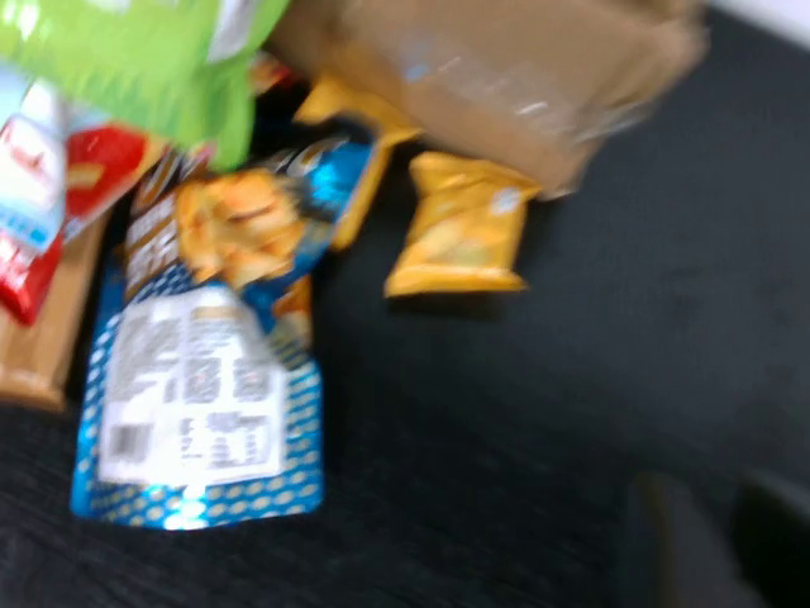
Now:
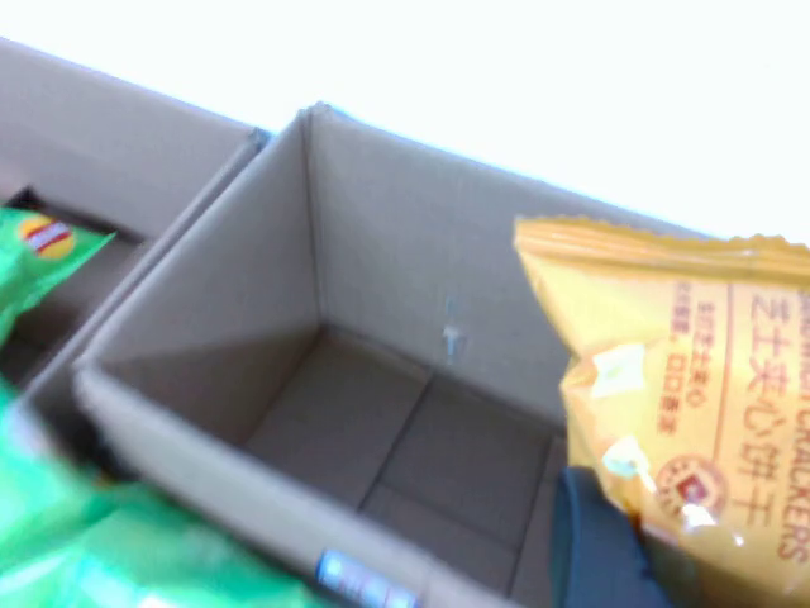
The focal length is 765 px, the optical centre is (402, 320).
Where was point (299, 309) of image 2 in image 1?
out of view
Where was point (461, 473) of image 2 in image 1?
out of view
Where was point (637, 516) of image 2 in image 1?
moved
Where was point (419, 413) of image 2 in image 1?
out of view
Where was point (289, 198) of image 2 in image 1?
out of view
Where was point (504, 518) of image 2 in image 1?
out of view
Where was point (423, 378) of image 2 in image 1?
out of view
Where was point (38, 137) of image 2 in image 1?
out of view
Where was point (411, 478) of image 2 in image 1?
out of view
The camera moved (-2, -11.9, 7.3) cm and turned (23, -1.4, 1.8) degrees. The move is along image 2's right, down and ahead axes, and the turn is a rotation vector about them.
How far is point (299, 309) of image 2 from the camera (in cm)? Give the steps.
Match in image 1: out of view, so can't triangulate
Depth by eye ≈ 47.7 cm
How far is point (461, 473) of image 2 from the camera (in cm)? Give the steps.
Match in image 1: out of view, so can't triangulate
Depth by eye ≈ 45.7 cm
